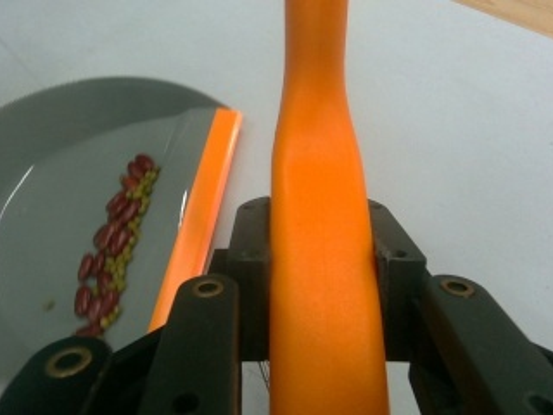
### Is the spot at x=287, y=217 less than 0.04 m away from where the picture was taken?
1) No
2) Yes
1) No

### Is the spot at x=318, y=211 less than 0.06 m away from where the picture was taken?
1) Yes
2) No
2) No

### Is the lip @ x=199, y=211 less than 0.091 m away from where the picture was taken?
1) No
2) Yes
1) No

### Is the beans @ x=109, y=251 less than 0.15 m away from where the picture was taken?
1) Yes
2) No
2) No

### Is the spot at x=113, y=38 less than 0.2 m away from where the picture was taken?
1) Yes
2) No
2) No

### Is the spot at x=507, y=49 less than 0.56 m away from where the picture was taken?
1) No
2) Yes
2) Yes

